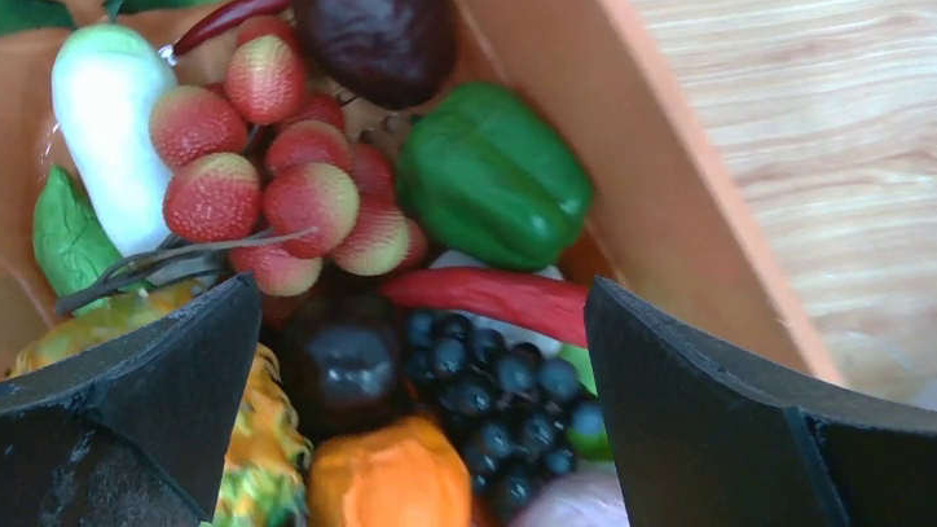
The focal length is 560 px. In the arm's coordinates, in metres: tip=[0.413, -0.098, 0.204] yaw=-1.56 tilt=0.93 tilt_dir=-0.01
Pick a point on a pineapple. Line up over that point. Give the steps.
Pineapple: at (267, 456)
Where the gripper would land: (415, 267)
Gap right in the image ≈ -0.051 m
Gap up in the image ≈ -0.060 m
Image right, in the arm's axes = (cos(yaw), sin(yaw)) = (cos(-1.56), sin(-1.56)) = (0.011, -1.000)
Image up, in the arm's axes = (-sin(yaw), cos(yaw)) = (1.000, 0.011)
Move = gap right × image right + gap up × image up = -0.051 × (0.011, -1.000) + (-0.060) × (1.000, 0.011) = (-0.061, 0.050) m
New position = tip + move = (0.413, -0.098) + (-0.061, 0.050) = (0.352, -0.048) m
Length of the move = √((-0.061)² + 0.050²) = 0.079 m
Already lined up (within 0.02 m)? 0.079 ≥ 0.02, so no
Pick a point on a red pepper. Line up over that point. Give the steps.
Red pepper: at (537, 303)
Where the gripper would land: (415, 267)
Gap right in the image ≈ 0.052 m
Gap up in the image ≈ -0.014 m
Image right, in the arm's axes = (cos(yaw), sin(yaw)) = (cos(-1.56), sin(-1.56)) = (0.011, -1.000)
Image up, in the arm's axes = (-sin(yaw), cos(yaw)) = (1.000, 0.011)
Move = gap right × image right + gap up × image up = 0.052 × (0.011, -1.000) + (-0.014) × (1.000, 0.011) = (-0.013, -0.052) m
New position = tip + move = (0.413, -0.098) + (-0.013, -0.052) = (0.400, -0.150) m
Length of the move = √((-0.013)² + (-0.052)²) = 0.054 m
Already lined up (within 0.02 m)? 0.054 ≥ 0.02, so no
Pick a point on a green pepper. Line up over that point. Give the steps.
Green pepper: at (492, 178)
Where the gripper would land: (415, 267)
Gap right in the image ≈ 0.031 m
Gap up in the image ≈ 0.041 m
Image right, in the arm's axes = (cos(yaw), sin(yaw)) = (cos(-1.56), sin(-1.56)) = (0.011, -1.000)
Image up, in the arm's axes = (-sin(yaw), cos(yaw)) = (1.000, 0.011)
Move = gap right × image right + gap up × image up = 0.031 × (0.011, -1.000) + 0.041 × (1.000, 0.011) = (0.041, -0.031) m
New position = tip + move = (0.413, -0.098) + (0.041, -0.031) = (0.454, -0.129) m
Length of the move = √(0.041² + (-0.031)²) = 0.051 m
Already lined up (within 0.02 m)? 0.051 ≥ 0.02, so no
